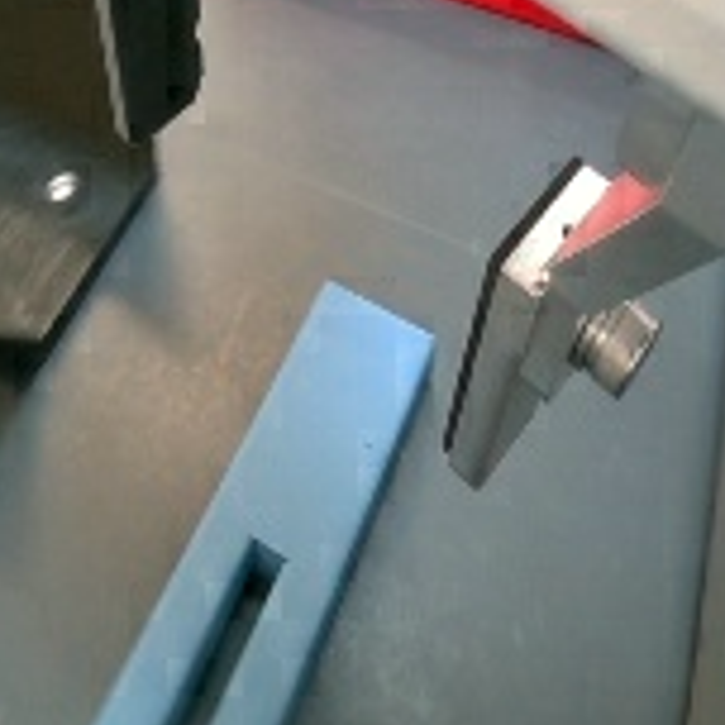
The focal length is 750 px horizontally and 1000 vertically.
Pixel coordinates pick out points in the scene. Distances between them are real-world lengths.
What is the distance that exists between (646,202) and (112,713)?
144 millimetres

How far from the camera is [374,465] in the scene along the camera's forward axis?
0.215m

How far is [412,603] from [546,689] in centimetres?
3.9

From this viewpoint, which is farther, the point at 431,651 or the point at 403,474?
the point at 403,474

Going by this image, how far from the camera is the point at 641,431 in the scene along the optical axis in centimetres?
25.1

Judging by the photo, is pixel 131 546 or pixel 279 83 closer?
pixel 131 546

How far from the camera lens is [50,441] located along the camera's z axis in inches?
8.80

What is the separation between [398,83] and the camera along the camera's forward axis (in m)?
0.329

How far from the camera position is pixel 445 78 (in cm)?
33.3

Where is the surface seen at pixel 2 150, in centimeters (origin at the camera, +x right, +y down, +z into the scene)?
(-13.9, -6.2, 27.3)

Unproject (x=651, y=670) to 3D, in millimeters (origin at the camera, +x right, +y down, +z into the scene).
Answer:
(78, 63, 211)

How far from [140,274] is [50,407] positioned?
0.169ft

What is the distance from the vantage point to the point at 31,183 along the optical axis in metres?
0.267

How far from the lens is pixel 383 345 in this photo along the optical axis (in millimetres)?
237

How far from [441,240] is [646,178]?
18.9 cm

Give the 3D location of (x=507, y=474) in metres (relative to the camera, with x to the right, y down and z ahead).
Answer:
(0.044, 0.026, 0.237)

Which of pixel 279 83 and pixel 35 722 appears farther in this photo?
pixel 279 83

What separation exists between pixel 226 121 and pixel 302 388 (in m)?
0.121

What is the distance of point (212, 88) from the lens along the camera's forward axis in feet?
1.036

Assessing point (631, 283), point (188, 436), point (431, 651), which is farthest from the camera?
point (188, 436)

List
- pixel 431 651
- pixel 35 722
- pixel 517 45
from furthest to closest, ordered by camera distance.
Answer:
pixel 517 45
pixel 431 651
pixel 35 722

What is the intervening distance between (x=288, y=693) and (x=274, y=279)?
121 millimetres

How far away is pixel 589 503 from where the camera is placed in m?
0.235
